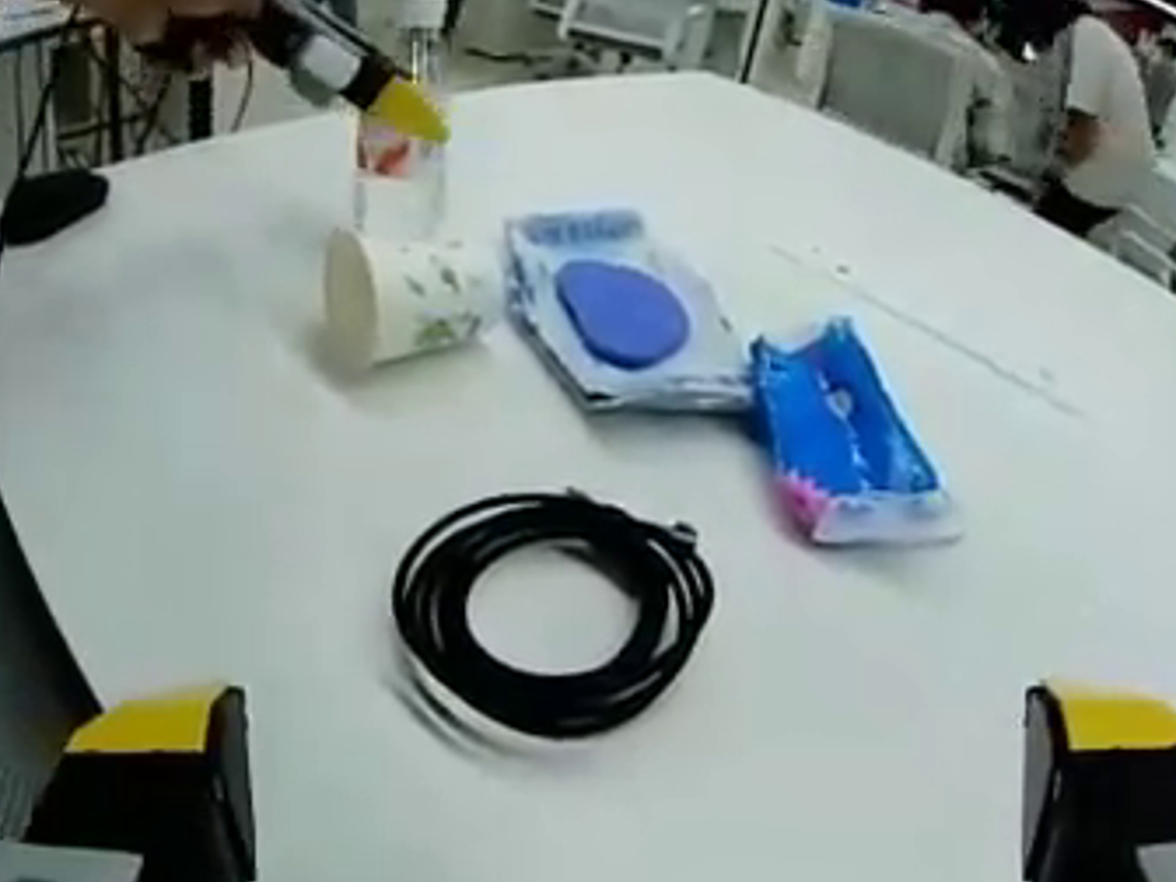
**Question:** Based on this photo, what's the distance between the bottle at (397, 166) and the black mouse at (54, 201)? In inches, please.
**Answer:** Approximately 11.4 inches

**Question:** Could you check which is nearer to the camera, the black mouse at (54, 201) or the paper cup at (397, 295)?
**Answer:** The paper cup

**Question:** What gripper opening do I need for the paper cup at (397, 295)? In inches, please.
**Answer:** Approximately 2.2 inches

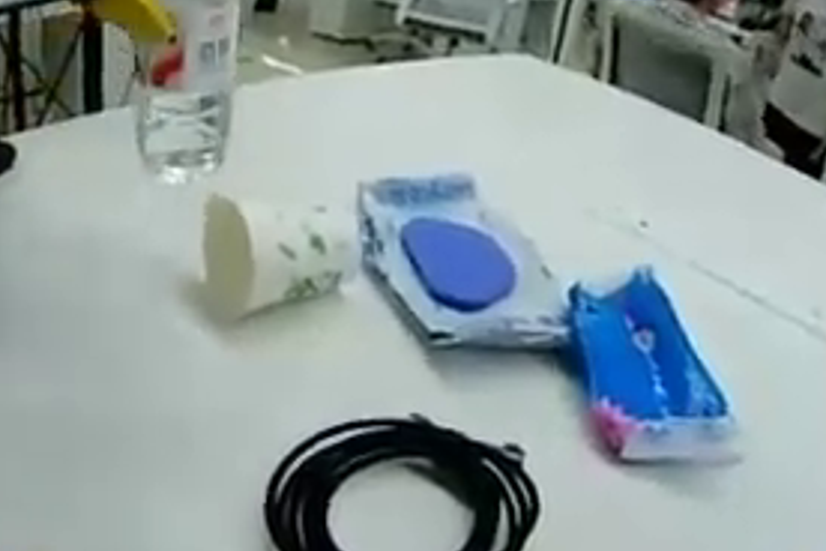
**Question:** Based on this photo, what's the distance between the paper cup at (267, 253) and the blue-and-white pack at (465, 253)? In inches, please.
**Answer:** Approximately 6.5 inches

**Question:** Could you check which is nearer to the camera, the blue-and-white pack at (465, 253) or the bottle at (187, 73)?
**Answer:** The bottle

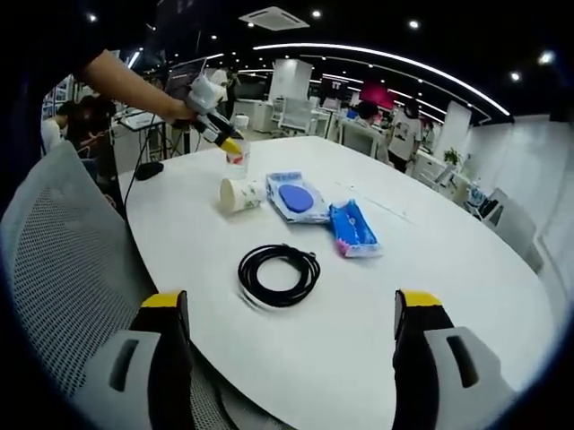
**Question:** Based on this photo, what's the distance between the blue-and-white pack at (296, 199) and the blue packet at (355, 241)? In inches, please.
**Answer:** Approximately 6.9 inches

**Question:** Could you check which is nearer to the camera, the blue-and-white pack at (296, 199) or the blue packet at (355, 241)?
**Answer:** The blue packet

